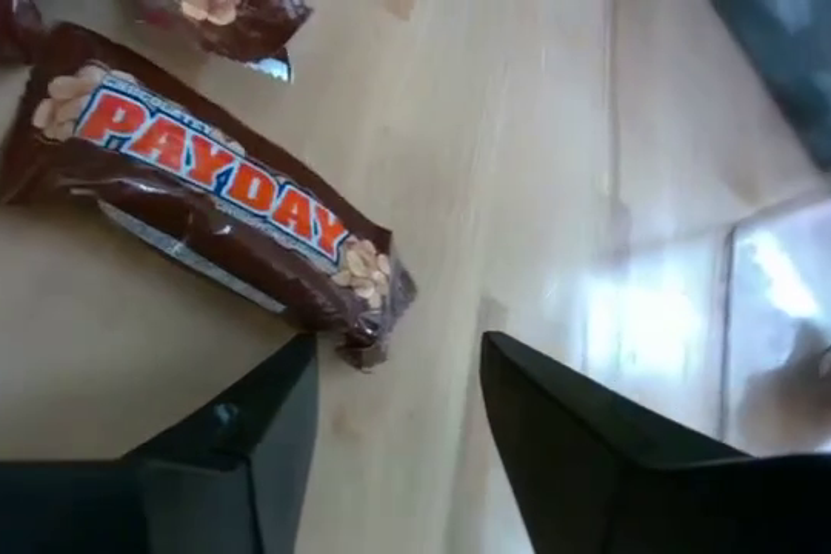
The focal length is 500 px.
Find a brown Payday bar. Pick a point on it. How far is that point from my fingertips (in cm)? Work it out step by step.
Where the fingertips would meet: at (413, 359), depth ≈ 10.9 cm
Brown Payday bar: at (191, 202), depth ≈ 9.3 cm
Ahead = object depth - fingertip depth = 9.3 - 10.9 = -1.6 cm
Right of the fingertips ≈ -4.3 cm
Down from the fingertips ≈ -3.2 cm
Distance = √(ahead² + right² + down²) = √((-1.6)² + (-4.3)² + (-3.2)²) = 5.6 cm
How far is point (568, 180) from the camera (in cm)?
18.4
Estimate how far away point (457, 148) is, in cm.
16.0
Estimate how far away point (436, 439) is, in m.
0.127
